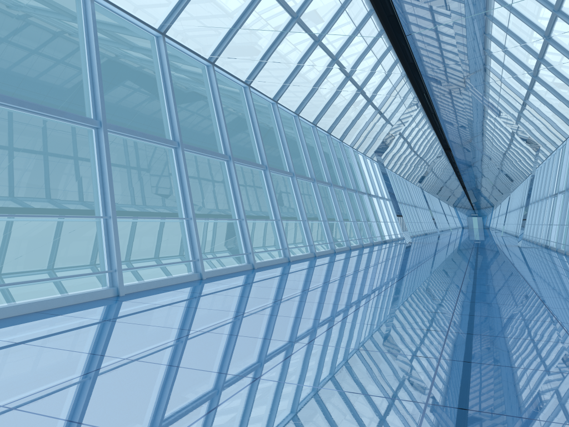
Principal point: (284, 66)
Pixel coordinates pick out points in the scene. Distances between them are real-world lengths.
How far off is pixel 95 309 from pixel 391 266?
23.7ft

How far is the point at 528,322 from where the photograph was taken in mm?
4737

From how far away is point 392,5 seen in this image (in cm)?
633

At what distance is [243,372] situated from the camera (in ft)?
9.91

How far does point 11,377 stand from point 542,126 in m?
17.1

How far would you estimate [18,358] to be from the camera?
3.25 meters

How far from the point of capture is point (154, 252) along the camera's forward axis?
130ft

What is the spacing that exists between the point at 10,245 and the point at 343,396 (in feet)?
180

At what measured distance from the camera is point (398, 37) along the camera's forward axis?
7.34 metres

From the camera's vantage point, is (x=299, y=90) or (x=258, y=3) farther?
(x=299, y=90)

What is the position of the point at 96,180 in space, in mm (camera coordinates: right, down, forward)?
(-18464, 11145, 46181)

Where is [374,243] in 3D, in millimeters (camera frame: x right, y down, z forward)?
(3922, 7659, 20434)

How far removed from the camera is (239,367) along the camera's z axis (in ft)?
10.2

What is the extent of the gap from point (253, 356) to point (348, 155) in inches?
1403

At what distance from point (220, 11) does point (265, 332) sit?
467 cm

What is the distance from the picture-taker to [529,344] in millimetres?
3858

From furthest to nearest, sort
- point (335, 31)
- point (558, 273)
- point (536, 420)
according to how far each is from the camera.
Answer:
point (558, 273)
point (335, 31)
point (536, 420)

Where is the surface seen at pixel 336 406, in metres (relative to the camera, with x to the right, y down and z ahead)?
(0.28, 1.80, 2.50)

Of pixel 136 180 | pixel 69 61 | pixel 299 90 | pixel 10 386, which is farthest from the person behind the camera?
pixel 69 61

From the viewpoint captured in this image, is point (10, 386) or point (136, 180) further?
point (136, 180)

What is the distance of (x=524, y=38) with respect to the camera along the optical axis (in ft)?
25.9

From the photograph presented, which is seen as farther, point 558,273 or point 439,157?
point 439,157

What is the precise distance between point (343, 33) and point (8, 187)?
53.4 meters
